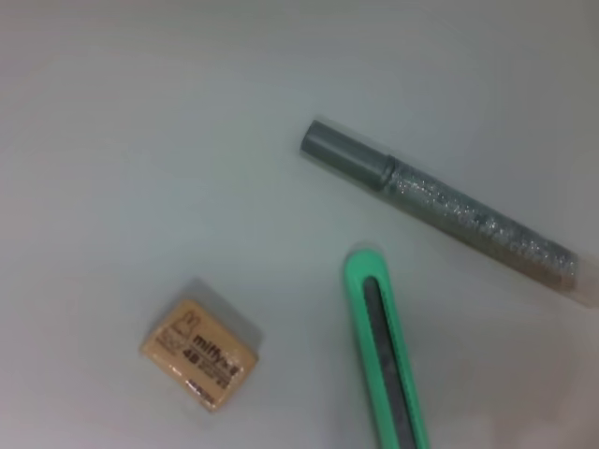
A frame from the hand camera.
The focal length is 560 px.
dist the eraser near (198, 354) to pixel (301, 151) = 0.08 m
sensor-to-pixel (205, 218) distance = 0.19 m
distance pixel (80, 167) to pixel (174, 14) = 0.06 m
the eraser near (198, 354) camera range = 0.18 m
pixel (301, 151) camera depth = 0.21 m
